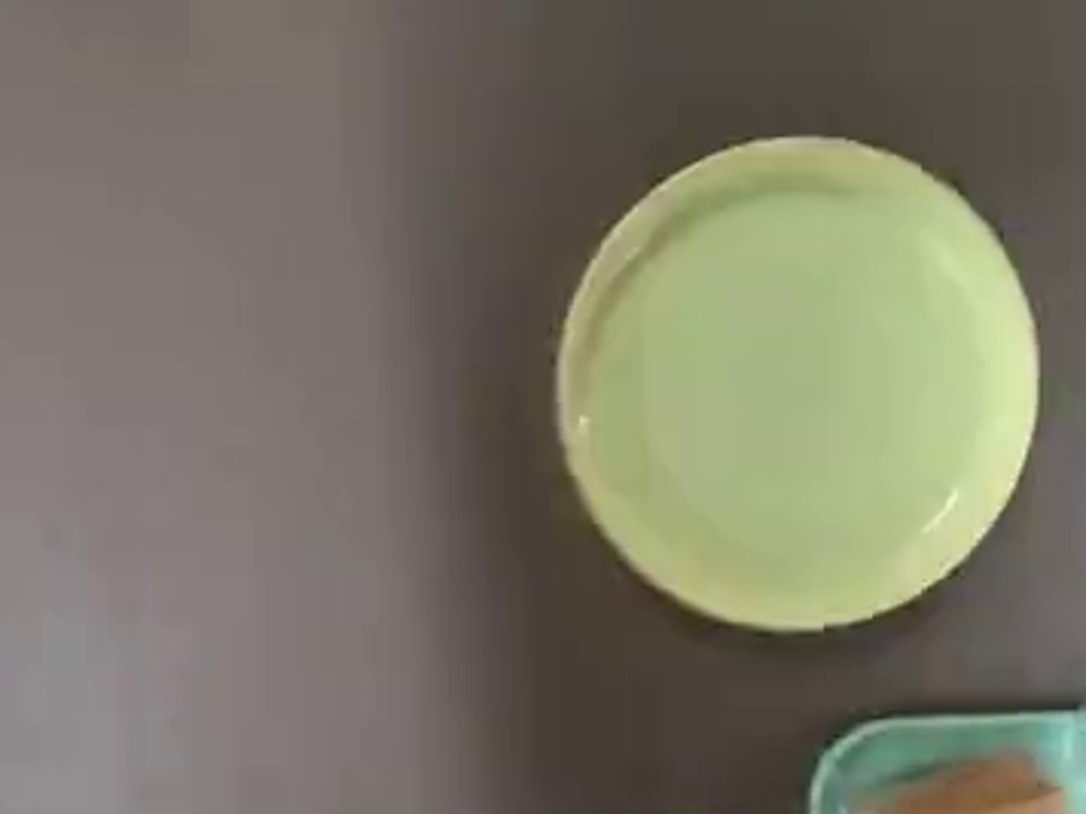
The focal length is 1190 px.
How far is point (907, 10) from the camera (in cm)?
45.6
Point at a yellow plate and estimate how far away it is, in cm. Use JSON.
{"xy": [794, 364], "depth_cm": 46.0}
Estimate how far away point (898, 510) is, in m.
0.465
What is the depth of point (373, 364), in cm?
45.8
